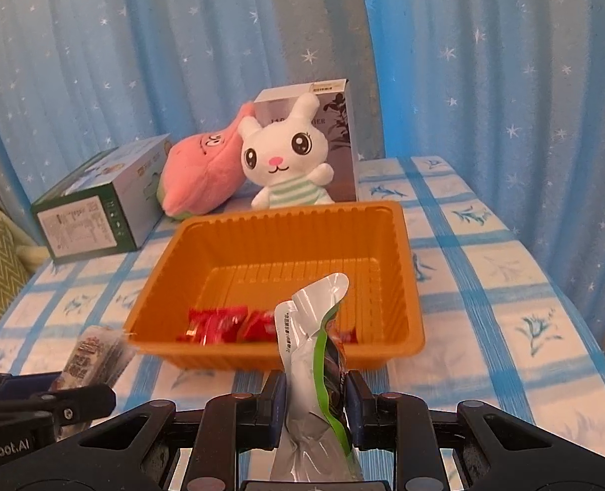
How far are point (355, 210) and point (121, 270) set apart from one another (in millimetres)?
364

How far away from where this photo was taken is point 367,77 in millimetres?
660

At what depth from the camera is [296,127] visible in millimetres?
473

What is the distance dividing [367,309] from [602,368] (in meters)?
0.26

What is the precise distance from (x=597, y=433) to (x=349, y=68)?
67.2 cm

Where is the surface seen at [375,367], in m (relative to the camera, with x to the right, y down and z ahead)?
(0.064, 0.107, 0.313)

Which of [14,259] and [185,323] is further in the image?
[14,259]

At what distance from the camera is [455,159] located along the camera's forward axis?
709 mm

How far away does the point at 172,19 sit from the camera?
2.194 ft

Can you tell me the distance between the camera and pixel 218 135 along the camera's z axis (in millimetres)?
609

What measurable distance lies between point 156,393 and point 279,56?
0.63 meters

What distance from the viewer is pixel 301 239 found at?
0.45 metres

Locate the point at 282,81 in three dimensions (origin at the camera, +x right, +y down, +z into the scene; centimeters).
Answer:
(-4.2, -33.6, 71.0)

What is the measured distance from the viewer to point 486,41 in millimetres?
537

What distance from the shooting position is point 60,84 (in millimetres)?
844

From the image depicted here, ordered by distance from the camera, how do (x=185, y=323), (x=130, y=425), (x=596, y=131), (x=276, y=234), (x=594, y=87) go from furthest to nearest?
1. (x=596, y=131)
2. (x=594, y=87)
3. (x=276, y=234)
4. (x=185, y=323)
5. (x=130, y=425)

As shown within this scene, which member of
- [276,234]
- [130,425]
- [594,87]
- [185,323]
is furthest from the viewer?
[594,87]

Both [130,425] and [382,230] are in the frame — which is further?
[382,230]

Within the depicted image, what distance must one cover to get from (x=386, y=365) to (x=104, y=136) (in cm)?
94.3

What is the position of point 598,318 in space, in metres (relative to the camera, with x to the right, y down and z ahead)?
(0.849, 0.181, 0.803)

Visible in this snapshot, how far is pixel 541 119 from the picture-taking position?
58.3 cm

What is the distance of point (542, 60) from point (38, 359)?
0.95 metres

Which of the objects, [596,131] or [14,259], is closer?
[596,131]
